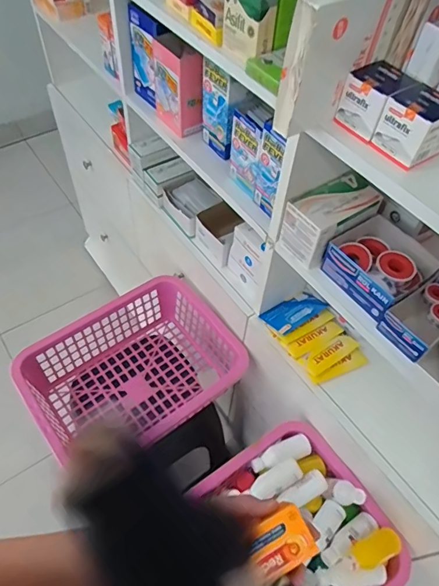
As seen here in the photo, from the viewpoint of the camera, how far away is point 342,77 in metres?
0.475

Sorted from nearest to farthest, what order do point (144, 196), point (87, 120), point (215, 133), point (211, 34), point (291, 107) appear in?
1. point (291, 107)
2. point (211, 34)
3. point (215, 133)
4. point (144, 196)
5. point (87, 120)

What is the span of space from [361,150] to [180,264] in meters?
0.636

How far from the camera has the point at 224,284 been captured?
96.3cm

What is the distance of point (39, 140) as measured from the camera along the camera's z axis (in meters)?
2.153

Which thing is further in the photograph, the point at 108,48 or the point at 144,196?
the point at 144,196

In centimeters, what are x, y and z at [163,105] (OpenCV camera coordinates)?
(-10.6, -35.7, 84.1)

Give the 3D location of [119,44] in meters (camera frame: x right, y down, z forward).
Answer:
(-0.193, -0.478, 0.848)

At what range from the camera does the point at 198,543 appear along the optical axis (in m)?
0.347

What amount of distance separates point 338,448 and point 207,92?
0.704 m

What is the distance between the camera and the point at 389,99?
0.454m

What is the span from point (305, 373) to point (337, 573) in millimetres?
320

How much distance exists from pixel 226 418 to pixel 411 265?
0.831 metres

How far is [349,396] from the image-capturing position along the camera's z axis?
0.863 m

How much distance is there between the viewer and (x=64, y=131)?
146.3 cm

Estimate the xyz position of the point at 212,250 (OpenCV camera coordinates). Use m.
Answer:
(-0.016, -0.090, 0.942)

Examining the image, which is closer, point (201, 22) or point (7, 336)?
point (201, 22)

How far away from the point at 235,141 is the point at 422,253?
33.7 cm

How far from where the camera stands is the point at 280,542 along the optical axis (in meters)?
0.344

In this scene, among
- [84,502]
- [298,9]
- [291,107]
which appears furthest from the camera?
[291,107]

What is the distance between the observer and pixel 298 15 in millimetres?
406

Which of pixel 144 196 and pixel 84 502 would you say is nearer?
pixel 84 502

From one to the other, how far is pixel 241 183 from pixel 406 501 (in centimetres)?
60.8
